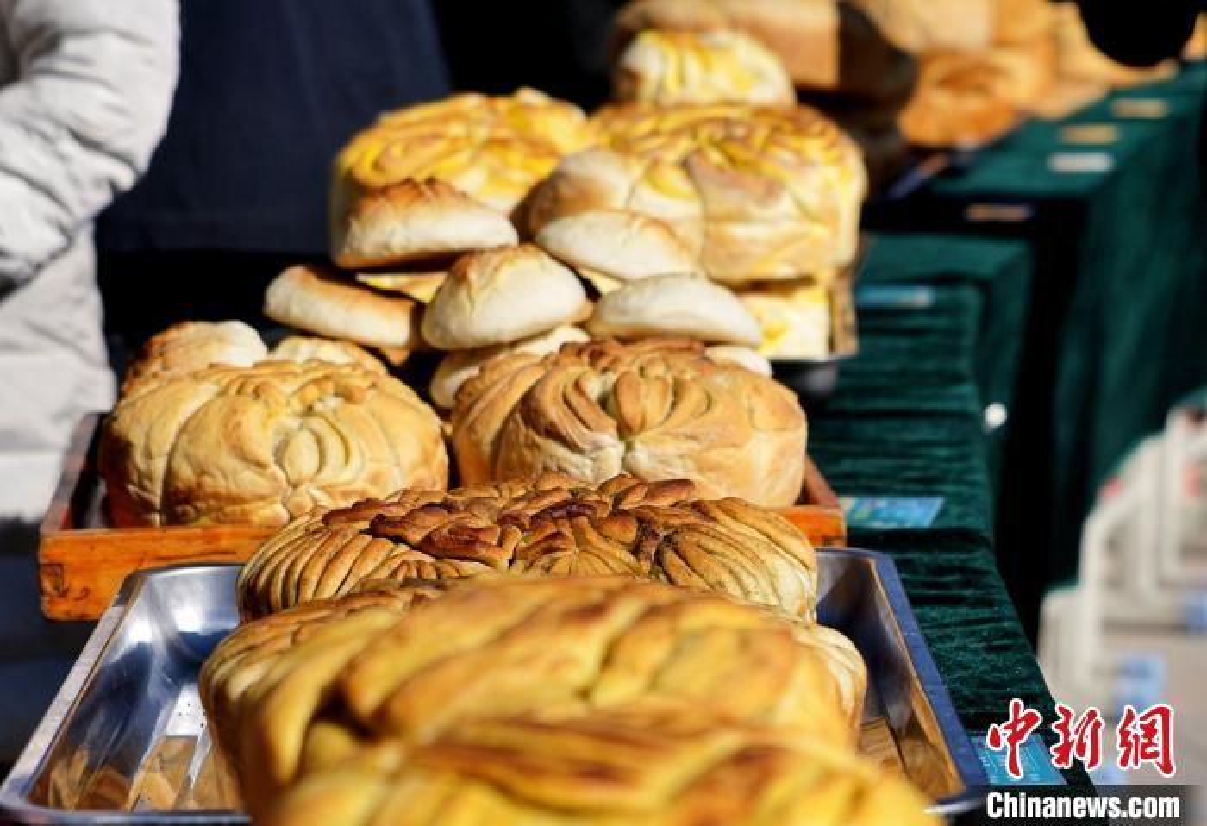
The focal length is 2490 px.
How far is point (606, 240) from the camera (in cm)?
187.7
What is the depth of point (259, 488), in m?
1.602
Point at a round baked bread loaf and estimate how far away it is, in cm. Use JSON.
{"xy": [538, 544], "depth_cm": 131.5}
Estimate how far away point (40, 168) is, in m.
1.807
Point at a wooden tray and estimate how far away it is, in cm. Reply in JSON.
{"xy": [121, 552], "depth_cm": 158.4}
